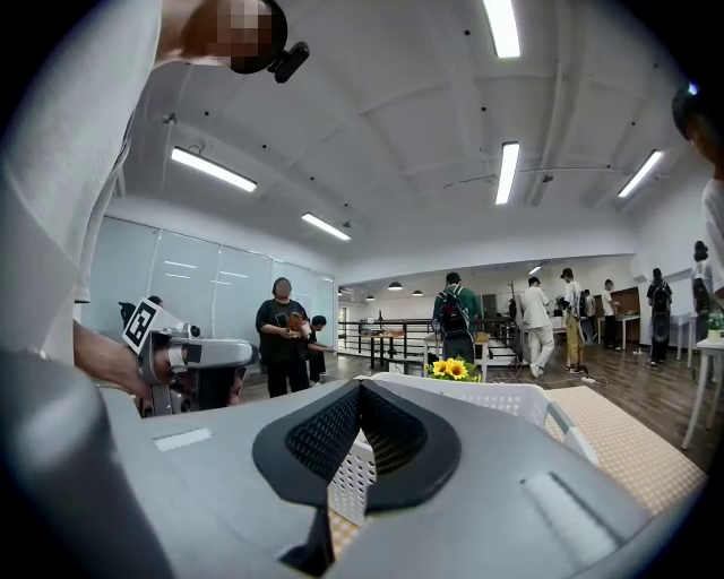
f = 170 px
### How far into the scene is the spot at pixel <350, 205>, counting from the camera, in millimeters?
In camera coordinates, the spot at pixel <350, 205> has a depth of 3707 mm.

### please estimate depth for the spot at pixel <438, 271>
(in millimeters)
The camera sees the spot at pixel <438, 271> at a depth of 3677 mm.

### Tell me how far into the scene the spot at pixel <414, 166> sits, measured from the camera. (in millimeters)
The spot at pixel <414, 166> lies at roughly 2558 mm from the camera.

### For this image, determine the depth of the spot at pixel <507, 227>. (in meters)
Seen from the camera, the spot at pixel <507, 227> lies at a depth of 2.822 m.

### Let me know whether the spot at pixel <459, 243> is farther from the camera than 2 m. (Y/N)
Y

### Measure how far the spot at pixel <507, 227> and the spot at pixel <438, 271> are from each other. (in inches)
Measured point to point, the spot at pixel <507, 227> and the spot at pixel <438, 271> are 70.7 in apart.

